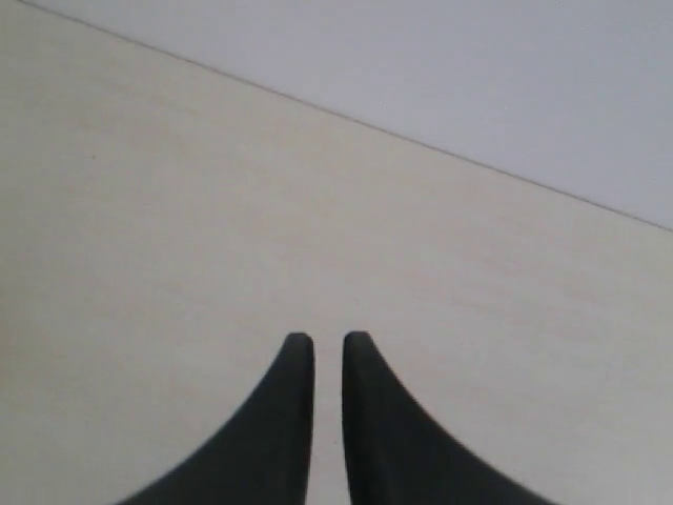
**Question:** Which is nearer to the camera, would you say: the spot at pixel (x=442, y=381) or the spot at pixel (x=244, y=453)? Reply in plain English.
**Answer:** The spot at pixel (x=244, y=453) is nearer.

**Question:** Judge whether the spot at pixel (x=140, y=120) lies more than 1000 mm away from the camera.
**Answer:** No

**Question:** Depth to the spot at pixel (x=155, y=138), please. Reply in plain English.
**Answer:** The spot at pixel (x=155, y=138) sits about 480 mm away.

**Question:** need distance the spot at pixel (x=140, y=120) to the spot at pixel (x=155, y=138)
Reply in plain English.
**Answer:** Best guess: 22 mm.

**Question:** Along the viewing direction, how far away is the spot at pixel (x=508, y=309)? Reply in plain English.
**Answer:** Roughly 509 mm.

